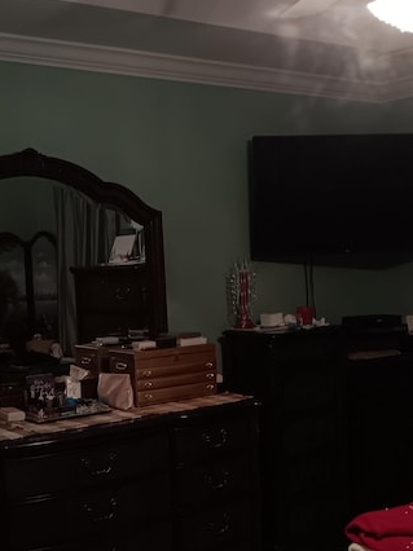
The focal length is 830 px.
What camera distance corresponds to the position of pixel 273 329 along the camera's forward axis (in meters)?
3.89

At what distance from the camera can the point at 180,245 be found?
393 cm

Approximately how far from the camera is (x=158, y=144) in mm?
3858

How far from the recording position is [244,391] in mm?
3891

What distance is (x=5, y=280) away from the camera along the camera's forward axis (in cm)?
331

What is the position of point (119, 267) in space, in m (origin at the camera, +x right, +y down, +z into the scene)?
(-0.38, -0.03, 3.64)

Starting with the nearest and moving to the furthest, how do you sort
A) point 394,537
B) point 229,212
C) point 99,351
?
point 394,537 → point 99,351 → point 229,212

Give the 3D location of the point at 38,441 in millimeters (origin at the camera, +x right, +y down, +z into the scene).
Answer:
(-590, 582, 2878)

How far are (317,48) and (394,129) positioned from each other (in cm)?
112

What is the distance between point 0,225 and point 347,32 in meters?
1.70

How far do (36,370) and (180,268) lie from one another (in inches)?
35.0

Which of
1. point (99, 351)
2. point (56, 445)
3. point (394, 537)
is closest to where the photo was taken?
point (394, 537)

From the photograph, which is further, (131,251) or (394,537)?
(131,251)

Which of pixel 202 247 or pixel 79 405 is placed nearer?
pixel 79 405

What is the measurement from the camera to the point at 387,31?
3.85m

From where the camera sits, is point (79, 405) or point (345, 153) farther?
point (345, 153)

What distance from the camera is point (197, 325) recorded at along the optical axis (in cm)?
397

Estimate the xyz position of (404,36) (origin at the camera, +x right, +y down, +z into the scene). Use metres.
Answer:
(0.89, -1.06, 3.89)

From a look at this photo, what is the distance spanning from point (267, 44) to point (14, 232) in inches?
51.6

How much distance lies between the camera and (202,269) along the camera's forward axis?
4.00 m

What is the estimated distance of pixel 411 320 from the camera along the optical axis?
14.6 feet

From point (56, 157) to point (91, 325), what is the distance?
2.33 feet

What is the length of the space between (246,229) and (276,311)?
449 millimetres
